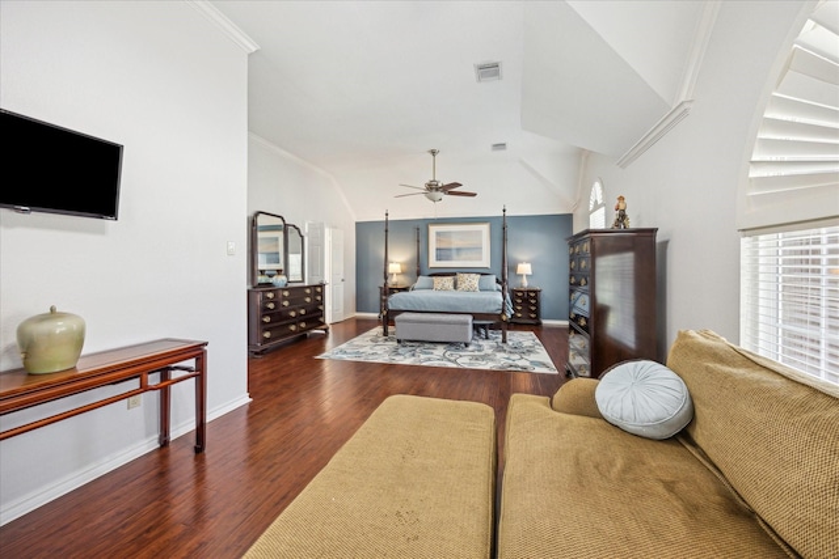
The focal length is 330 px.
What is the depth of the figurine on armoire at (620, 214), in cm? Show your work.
Edges: (621, 195), (620, 229)
Actual size ≈ 30.3 cm
Size in the image = √((621 − 620)² + (229 − 195)²) = 34 px
Depth = focal length × actual size ÷ size in the image = 330 × 30.3 ÷ 34 = 294.1 cm
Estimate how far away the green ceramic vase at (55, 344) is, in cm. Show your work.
Edges: (16, 335), (85, 335)
Actual size ≈ 30.8 cm
Size in the image = 85 − 16 = 69 px
Depth = focal length × actual size ÷ size in the image = 330 × 30.8 ÷ 69 = 147.3 cm
